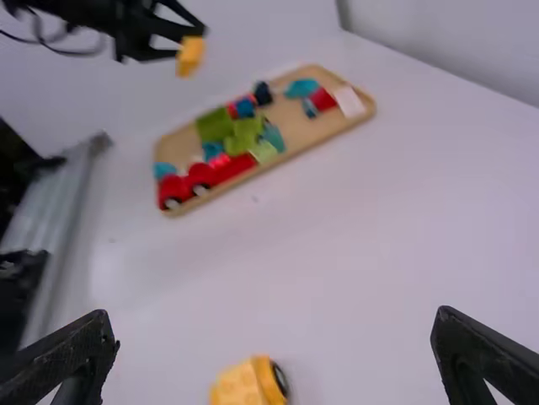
| wrist image vertical delta from the gripper axis to the yellow car seen at (257, 381) (cm; use signs: + is up) | -16 |
| the yellow car seen at (257, 381) left/right of gripper | left |
| the yellow car seen at (257, 381) depth along approach from the gripper tips (cm) | 10 |
